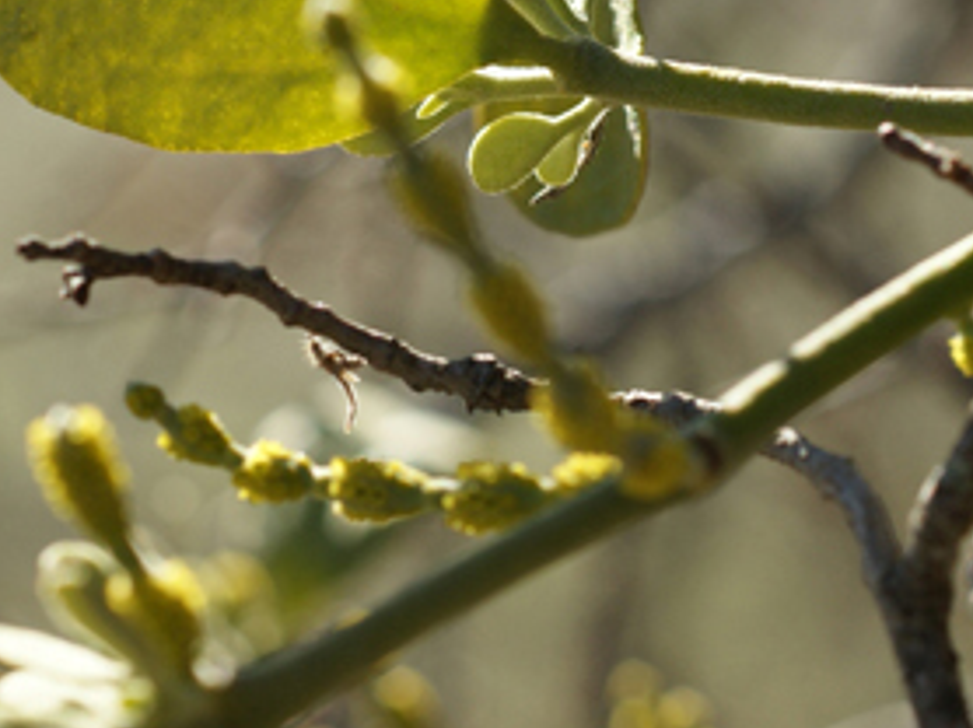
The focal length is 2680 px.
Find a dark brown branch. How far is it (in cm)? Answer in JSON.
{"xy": [334, 327], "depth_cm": 18.0}
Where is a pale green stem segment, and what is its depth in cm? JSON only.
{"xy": [603, 502], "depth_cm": 13.5}
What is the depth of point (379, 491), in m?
0.164
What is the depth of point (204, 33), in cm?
17.2
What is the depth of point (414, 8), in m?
0.175
